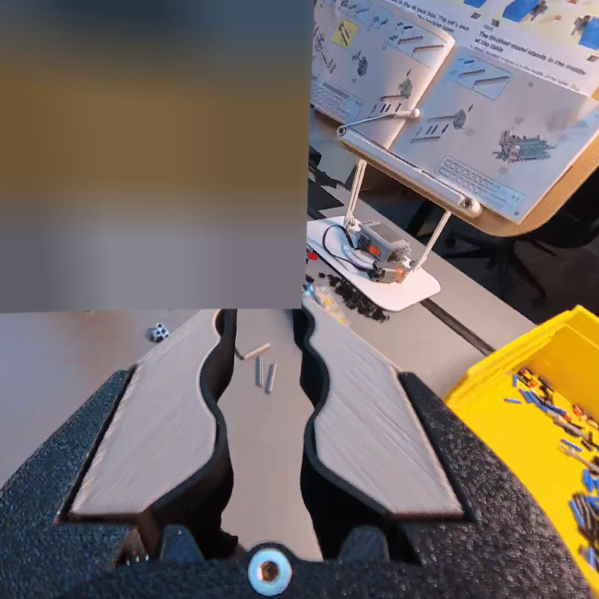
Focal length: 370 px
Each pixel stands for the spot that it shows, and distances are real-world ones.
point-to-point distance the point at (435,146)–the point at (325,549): 448 millimetres
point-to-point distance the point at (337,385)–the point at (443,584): 47 millimetres
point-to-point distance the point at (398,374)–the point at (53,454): 81 millimetres
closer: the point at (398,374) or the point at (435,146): The point at (398,374)
